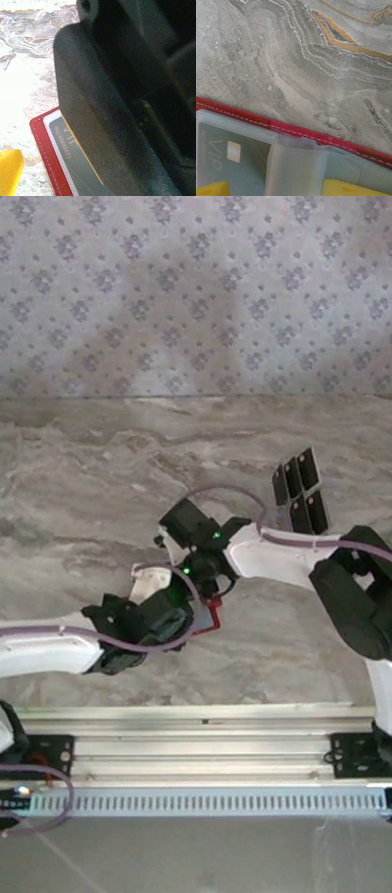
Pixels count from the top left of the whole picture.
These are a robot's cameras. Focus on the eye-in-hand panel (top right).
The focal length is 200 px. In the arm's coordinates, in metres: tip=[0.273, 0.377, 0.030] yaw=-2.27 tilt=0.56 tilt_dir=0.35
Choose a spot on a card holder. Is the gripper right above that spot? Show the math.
Card holder: pixel (314, 139)
Where the gripper would land: (278, 188)
Offset right in the picture ≈ 0.014 m
Offset up in the picture ≈ 0.024 m
Picture right, in the arm's axes = (cos(yaw), sin(yaw)) = (cos(-2.27), sin(-2.27)) = (-0.644, -0.765)
Picture up, in the arm's axes = (-sin(yaw), cos(yaw)) = (0.765, -0.644)
Move = offset right × picture right + offset up × picture up = 0.014 × (-0.644, -0.765) + 0.024 × (0.765, -0.644) = (0.009, -0.026) m
Goal = tip + move = (0.273, 0.377) + (0.009, -0.026) = (0.282, 0.351) m
Distance to move = √(0.009² + (-0.026)²) = 0.028 m
Lined up (within 0.02 m)? 0.028 ≥ 0.02, so no
